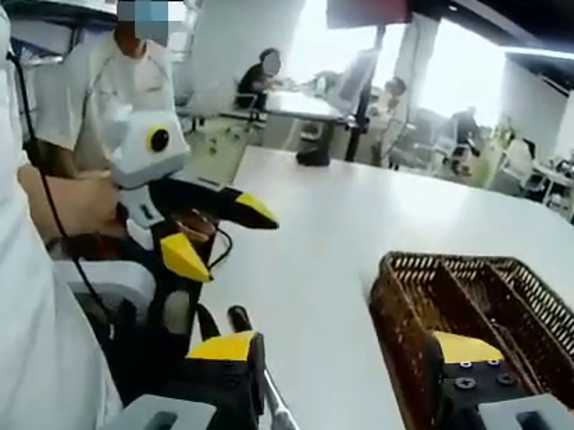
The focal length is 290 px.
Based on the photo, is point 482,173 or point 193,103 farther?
point 193,103

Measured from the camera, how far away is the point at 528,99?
3438 mm

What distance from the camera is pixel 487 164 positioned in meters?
2.965

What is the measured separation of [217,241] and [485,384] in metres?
0.343

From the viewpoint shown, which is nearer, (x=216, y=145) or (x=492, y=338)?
(x=492, y=338)

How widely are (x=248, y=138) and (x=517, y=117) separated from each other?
13.995ft

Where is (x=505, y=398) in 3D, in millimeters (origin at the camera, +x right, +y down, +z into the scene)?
(56, 51, 52)

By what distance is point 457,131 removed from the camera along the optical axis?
3.216 m

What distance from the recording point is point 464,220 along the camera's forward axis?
0.580 meters

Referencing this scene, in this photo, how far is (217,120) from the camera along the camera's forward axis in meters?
3.810

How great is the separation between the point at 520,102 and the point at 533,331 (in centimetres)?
519.3

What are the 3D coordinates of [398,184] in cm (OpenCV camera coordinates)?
(28.3, -7.9, 71.6)

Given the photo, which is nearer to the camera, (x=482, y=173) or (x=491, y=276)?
(x=491, y=276)

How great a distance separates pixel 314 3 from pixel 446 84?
2177 millimetres

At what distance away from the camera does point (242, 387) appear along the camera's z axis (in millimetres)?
75

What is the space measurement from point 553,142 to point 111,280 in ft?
20.141

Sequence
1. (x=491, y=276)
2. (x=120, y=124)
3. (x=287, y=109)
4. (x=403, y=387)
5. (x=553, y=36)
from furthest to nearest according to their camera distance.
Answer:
(x=553, y=36), (x=287, y=109), (x=491, y=276), (x=120, y=124), (x=403, y=387)

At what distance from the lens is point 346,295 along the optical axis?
1.043 feet

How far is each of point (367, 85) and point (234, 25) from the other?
3.385 metres

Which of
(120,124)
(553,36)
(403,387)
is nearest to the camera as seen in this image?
(403,387)

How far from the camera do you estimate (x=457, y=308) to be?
0.273 m

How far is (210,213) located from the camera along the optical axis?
0.293 m

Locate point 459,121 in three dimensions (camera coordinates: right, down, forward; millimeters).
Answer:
(2189, -1230, 3219)
